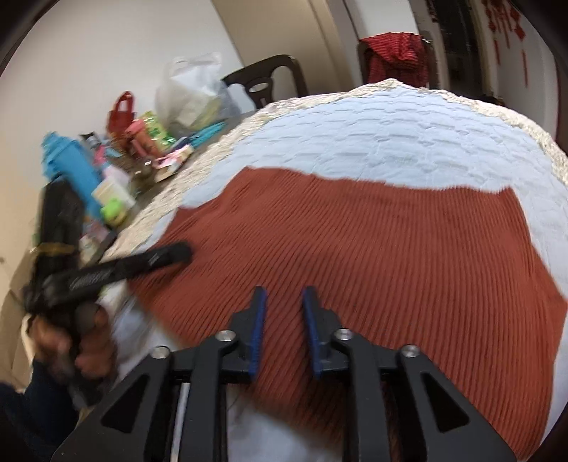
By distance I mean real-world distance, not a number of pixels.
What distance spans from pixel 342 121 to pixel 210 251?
0.303m

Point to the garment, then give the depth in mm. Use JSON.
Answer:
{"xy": [373, 249], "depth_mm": 133}

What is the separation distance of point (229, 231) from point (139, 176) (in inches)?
18.91

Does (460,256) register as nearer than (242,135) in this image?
Yes

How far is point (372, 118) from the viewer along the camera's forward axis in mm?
298

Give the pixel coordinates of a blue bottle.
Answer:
[71,171]

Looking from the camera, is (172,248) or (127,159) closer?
(172,248)

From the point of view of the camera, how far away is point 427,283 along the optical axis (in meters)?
0.103

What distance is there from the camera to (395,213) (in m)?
0.149

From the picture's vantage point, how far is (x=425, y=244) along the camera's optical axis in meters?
0.122

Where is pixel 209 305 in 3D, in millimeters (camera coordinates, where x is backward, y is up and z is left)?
(-137, -45, 49)

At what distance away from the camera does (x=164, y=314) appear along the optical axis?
0.475 feet

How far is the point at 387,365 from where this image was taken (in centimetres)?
6.3

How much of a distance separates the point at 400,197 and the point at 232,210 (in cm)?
15.9

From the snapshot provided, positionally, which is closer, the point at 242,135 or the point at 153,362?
the point at 153,362

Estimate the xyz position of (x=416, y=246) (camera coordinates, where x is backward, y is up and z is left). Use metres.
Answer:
(-0.123, -0.005, -0.088)

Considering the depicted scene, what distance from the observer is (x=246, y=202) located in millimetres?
218

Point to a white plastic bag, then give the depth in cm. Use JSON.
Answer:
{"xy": [192, 96], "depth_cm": 66.0}

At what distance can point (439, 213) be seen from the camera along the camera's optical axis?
13.3cm

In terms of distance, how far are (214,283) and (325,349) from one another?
101 millimetres
